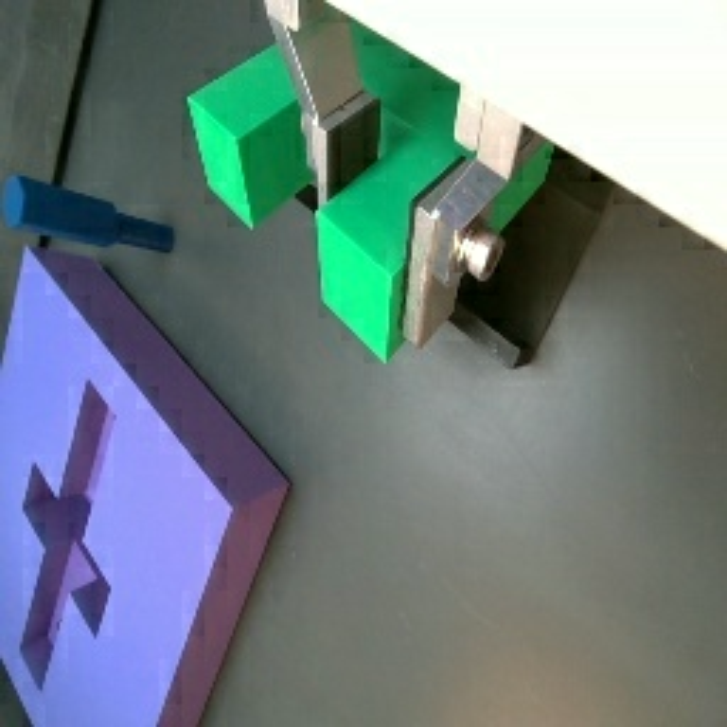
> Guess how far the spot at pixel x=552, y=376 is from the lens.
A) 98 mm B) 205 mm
B
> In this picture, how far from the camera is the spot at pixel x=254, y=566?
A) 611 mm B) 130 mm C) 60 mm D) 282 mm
D
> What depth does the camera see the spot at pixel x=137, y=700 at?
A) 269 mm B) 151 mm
A
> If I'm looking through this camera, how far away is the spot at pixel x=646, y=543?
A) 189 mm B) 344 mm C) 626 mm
A
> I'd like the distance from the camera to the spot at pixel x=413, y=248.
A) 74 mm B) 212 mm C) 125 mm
C
